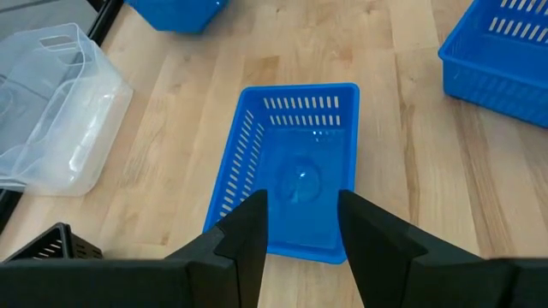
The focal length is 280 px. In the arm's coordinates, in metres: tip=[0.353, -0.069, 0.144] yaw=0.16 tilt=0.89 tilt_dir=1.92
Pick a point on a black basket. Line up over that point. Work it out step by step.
Black basket: at (57, 244)
Going straight down, the gripper lands at: (323, 251)
Error right in the image ≈ -0.257 m
Error up in the image ≈ 0.023 m
Image right, in the arm's axes = (cos(yaw), sin(yaw)) = (cos(0.16), sin(0.16)) = (0.987, 0.159)
Image up, in the arm's axes = (-sin(yaw), cos(yaw)) = (-0.159, 0.987)
Move = error right × image right + error up × image up = -0.257 × (0.987, 0.159) + 0.023 × (-0.159, 0.987) = (-0.257, -0.018) m
Target = tip + move = (0.353, -0.069) + (-0.257, -0.018) = (0.096, -0.087) m
Length of the move = √((-0.257)² + (-0.018)²) = 0.258 m
Lined up already (within 0.02 m)? 0.258 ≥ 0.02, so no
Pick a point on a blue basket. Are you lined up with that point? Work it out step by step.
Blue basket: at (289, 155)
Going straight down, the gripper lands at: (323, 251)
Error right in the image ≈ -0.030 m
Error up in the image ≈ 0.109 m
Image right, in the arm's axes = (cos(yaw), sin(yaw)) = (cos(0.16), sin(0.16)) = (0.987, 0.159)
Image up, in the arm's axes = (-sin(yaw), cos(yaw)) = (-0.159, 0.987)
Move = error right × image right + error up × image up = -0.030 × (0.987, 0.159) + 0.109 × (-0.159, 0.987) = (-0.047, 0.103) m
Target = tip + move = (0.353, -0.069) + (-0.047, 0.103) = (0.306, 0.034) m
Length of the move = √((-0.047)² + 0.103²) = 0.113 m
Lined up (within 0.02 m)? 0.113 ≥ 0.02, so no
